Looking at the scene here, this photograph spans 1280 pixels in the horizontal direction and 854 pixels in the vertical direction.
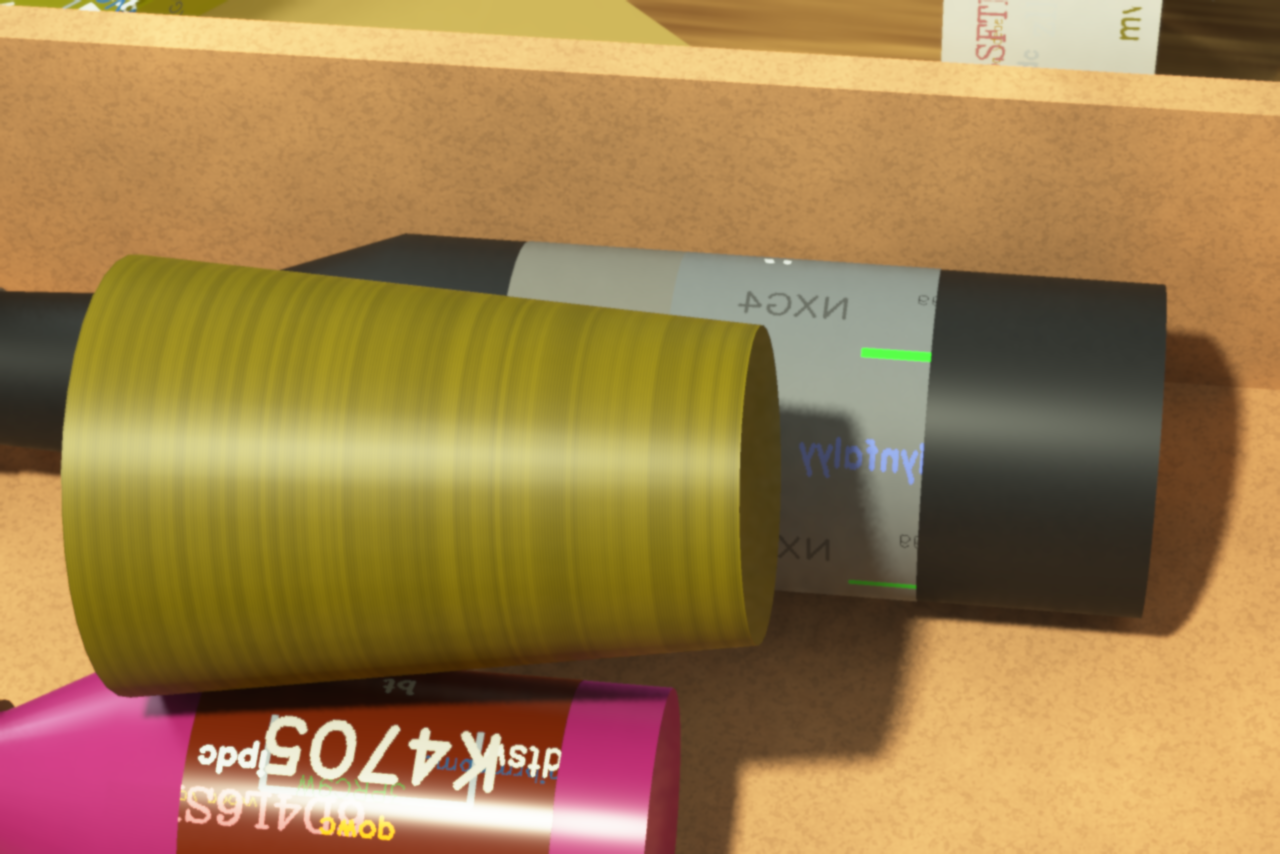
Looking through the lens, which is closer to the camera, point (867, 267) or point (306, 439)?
point (306, 439)

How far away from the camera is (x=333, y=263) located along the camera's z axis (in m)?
0.60

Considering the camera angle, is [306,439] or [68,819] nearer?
[306,439]

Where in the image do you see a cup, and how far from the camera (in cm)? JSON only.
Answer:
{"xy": [405, 480], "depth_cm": 49.7}

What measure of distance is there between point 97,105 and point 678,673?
6.05 inches

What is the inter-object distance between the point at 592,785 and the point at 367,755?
37mm

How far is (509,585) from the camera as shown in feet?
1.64

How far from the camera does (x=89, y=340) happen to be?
507mm

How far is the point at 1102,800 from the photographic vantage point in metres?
0.59

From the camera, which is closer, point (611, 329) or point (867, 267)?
point (611, 329)

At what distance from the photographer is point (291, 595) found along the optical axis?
0.50m

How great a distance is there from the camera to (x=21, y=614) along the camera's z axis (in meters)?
0.62

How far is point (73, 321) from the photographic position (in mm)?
611

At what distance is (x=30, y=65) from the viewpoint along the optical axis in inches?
24.68

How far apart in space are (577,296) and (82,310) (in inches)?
3.69

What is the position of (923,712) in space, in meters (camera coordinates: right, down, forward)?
(0.051, 0.051, 0.601)

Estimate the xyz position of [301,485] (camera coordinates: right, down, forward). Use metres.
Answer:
(-0.050, 0.009, 0.498)

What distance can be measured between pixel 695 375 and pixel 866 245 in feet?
0.46
